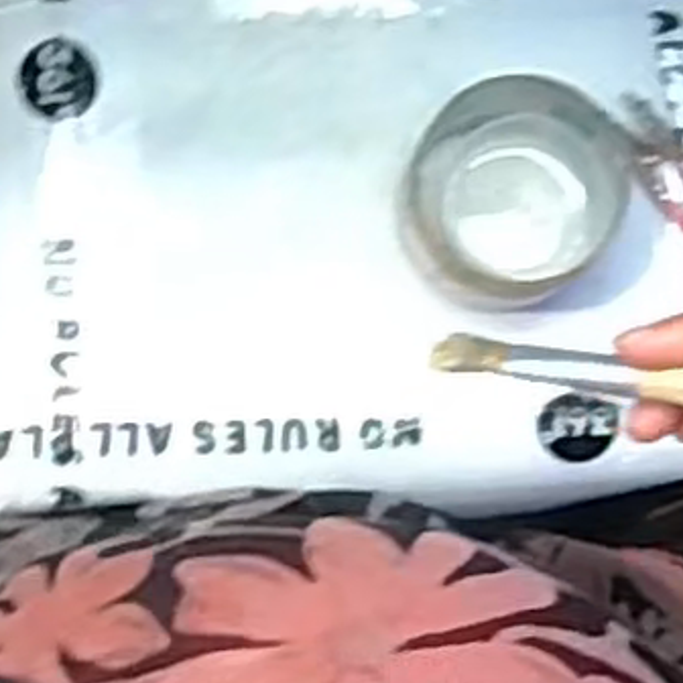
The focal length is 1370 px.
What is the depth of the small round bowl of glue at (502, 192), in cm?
54.4
